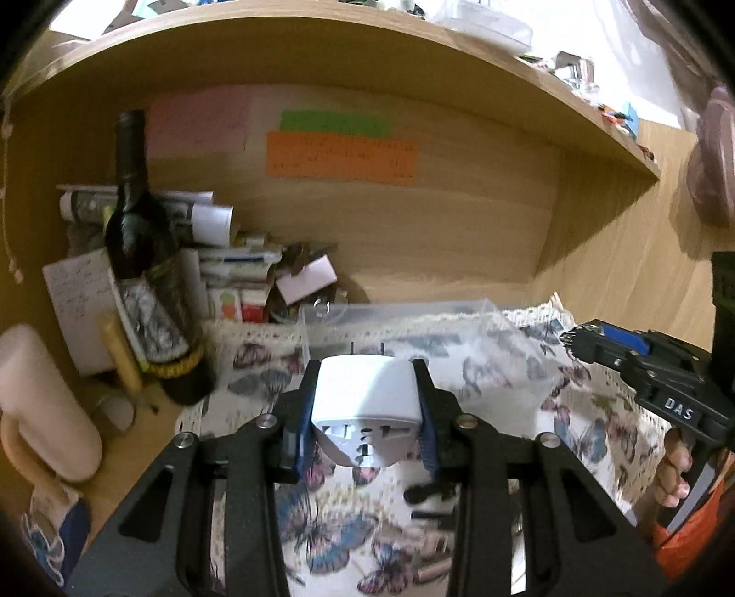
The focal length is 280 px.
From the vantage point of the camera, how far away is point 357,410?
0.264 feet

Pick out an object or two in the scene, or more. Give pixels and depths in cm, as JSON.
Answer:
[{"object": "butterfly cloth", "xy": [330, 528], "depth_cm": 16.6}, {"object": "white plug adapter", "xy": [366, 407], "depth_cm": 8.1}]

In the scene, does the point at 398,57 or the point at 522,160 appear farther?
the point at 522,160

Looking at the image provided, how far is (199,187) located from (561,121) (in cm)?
45.3

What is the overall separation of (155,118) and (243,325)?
1.024 feet

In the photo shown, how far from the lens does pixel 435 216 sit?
0.42 m

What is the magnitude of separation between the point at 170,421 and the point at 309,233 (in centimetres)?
30.5

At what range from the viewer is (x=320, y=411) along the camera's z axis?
0.270 feet

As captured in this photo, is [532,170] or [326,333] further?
[532,170]

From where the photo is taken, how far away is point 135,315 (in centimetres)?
18.0

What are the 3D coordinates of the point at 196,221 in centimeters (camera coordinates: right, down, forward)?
(-16.4, -7.1, 22.7)

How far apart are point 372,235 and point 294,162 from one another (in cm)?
15.7

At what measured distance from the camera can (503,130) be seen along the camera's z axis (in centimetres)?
36.0

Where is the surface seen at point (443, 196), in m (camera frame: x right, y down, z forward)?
(0.116, -0.154, 0.405)

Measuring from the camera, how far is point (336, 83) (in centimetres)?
27.3

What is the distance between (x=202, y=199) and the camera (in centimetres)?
21.6

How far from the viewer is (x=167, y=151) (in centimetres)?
26.9

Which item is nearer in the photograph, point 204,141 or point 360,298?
point 204,141
